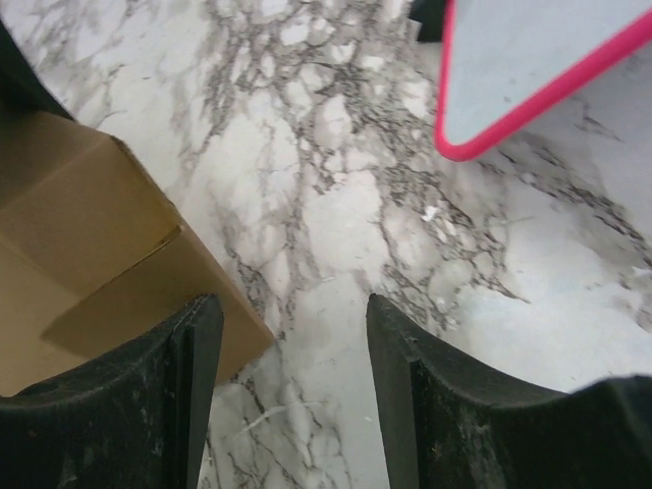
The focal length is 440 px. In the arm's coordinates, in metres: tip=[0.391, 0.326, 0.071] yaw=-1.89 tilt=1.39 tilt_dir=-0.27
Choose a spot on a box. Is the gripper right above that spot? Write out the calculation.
Box: at (7, 306)
Spot straight below the gripper: (329, 348)
Gap right in the picture ≈ -0.198 m
Gap up in the picture ≈ 0.043 m
Picture right, in the arm's axes = (cos(yaw), sin(yaw)) = (cos(-1.89), sin(-1.89)) = (-0.314, -0.949)
Picture up, in the arm's axes = (-sin(yaw), cos(yaw)) = (0.949, -0.314)
Move = gap right × picture right + gap up × picture up = -0.198 × (-0.314, -0.949) + 0.043 × (0.949, -0.314) = (0.103, 0.174) m
Target = tip + move = (0.391, 0.326) + (0.103, 0.174) = (0.494, 0.500) m
Length of the move = √(0.103² + 0.174²) = 0.202 m
Lined up (within 0.02 m)? 0.202 ≥ 0.02, so no
